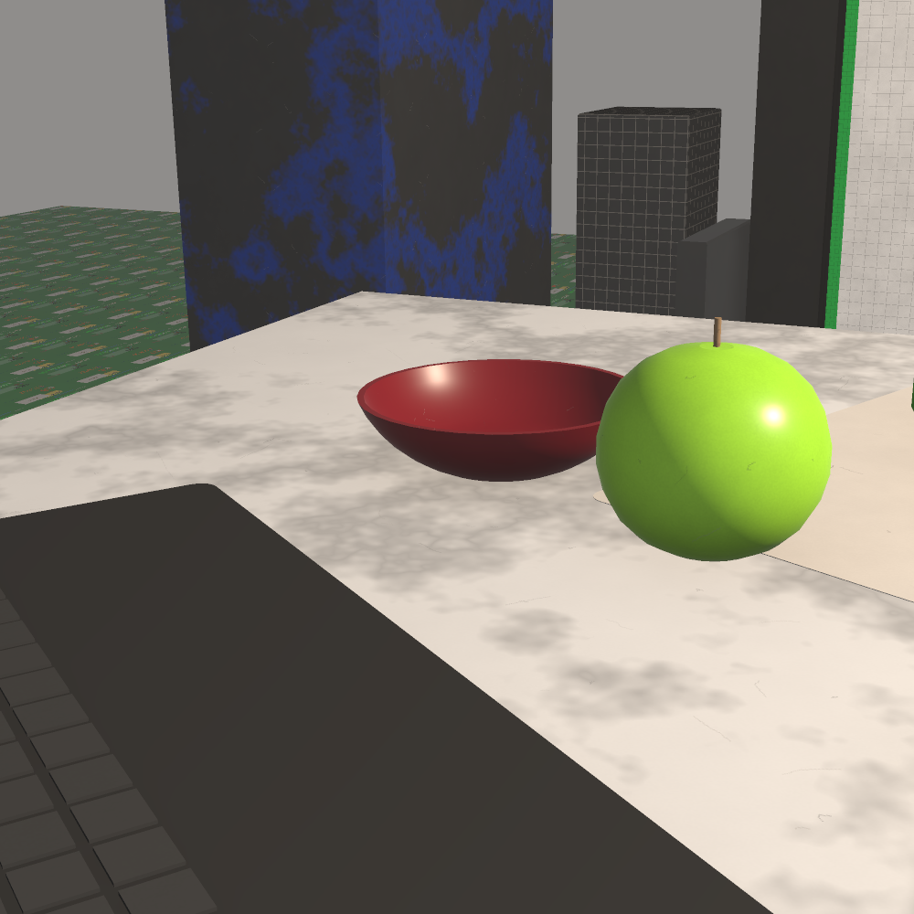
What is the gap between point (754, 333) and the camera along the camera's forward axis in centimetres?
85.3

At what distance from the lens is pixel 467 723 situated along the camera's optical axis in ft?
1.187

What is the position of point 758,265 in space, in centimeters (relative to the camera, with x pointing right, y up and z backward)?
(63.7, 40.5, -292.9)

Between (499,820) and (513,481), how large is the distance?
0.913 feet

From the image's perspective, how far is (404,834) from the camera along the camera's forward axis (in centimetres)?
31.3

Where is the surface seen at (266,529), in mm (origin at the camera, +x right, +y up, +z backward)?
(-69, -26, -501)

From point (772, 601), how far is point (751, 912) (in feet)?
0.624

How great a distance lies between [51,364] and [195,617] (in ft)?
10.422

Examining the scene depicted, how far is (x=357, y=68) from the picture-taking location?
1.785 meters

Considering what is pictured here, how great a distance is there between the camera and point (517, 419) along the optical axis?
649 millimetres

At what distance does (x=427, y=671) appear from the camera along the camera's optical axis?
0.391 metres

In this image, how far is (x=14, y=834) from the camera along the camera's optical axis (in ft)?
1.027

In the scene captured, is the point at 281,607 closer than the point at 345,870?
No

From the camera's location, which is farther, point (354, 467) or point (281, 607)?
point (354, 467)

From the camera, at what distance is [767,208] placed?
2.888 meters

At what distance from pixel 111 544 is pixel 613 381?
248 millimetres

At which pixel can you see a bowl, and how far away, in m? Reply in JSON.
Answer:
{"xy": [492, 409], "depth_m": 0.653}

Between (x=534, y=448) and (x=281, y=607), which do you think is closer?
(x=281, y=607)
